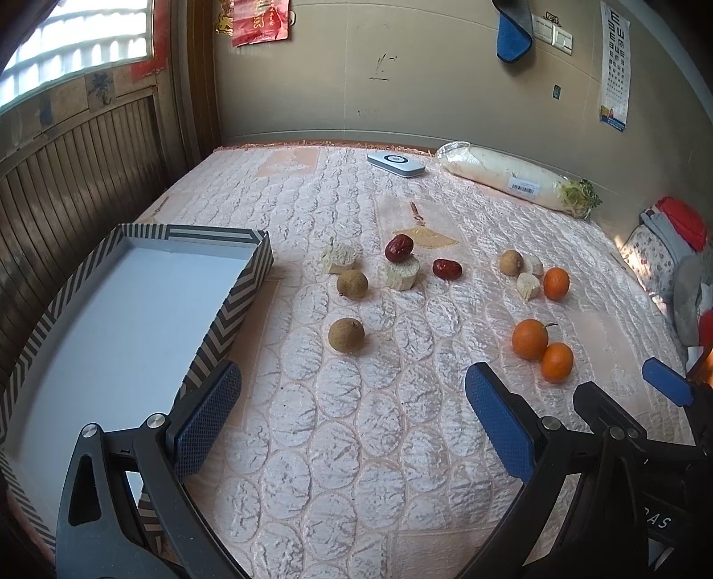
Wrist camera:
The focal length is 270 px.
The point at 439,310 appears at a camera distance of 9 inches.
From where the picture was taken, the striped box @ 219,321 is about 6 inches away.
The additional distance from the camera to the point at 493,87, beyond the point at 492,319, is 13 inches.
